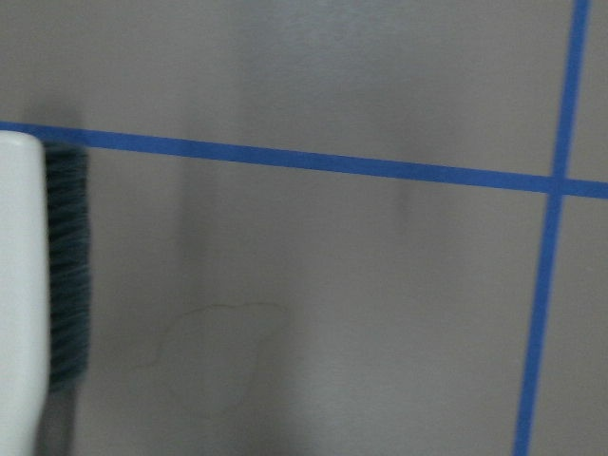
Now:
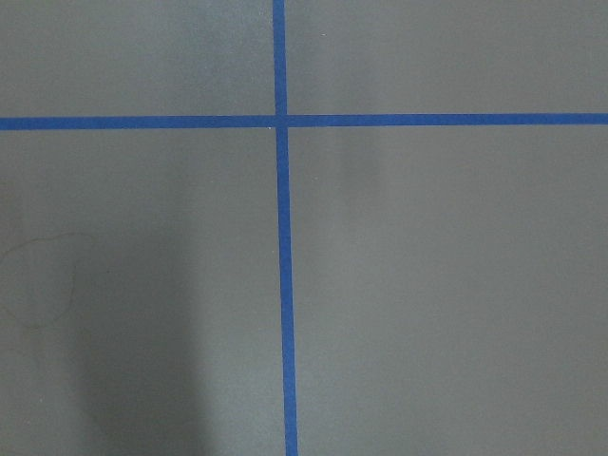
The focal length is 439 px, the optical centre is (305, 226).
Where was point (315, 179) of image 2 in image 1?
[590, 270]
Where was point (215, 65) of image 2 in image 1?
[478, 99]
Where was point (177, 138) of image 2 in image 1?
[414, 193]
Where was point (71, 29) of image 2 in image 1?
[295, 31]
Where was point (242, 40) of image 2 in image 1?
[520, 68]
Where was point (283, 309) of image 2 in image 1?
[520, 436]
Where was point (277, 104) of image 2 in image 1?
[556, 162]
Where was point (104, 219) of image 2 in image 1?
[306, 289]
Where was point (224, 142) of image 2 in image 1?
[475, 207]
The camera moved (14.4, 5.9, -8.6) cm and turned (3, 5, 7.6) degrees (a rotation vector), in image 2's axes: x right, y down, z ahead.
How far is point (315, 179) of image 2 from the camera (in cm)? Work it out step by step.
Same point in image 1: (590, 270)
Lens distortion: small
Corrected for the turn = (590, 270) rotated by (-3, -5, -7.6) degrees = (544, 256)
Shift in x = 544 − 315 = 229 px
Pixels from centre = 544 − 305 = 239 px
Depth = (focal length × move right − pixels from centre × move ahead) / shift = (439 × 14.4 − 239 × (-8.6)) / 229 = (6321.6 − (-2055.4)) / 229 = 8377 / 229 = 36.6 cm
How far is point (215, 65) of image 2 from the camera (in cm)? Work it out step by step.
Same point in image 1: (478, 99)
Lens distortion: small
Corrected for the turn = (478, 99) rotated by (-3, -5, -7.6) degrees = (417, 108)
Shift in x = 417 − 215 = 202 px
Pixels from centre = 417 − 305 = 112 px
Depth = (focal length × move right − pixels from centre × move ahead) / shift = (439 × 14.4 − 112 × (-8.6)) / 202 = (6321.6 − (-963.2)) / 202 = 7284.8 / 202 = 36.1 cm
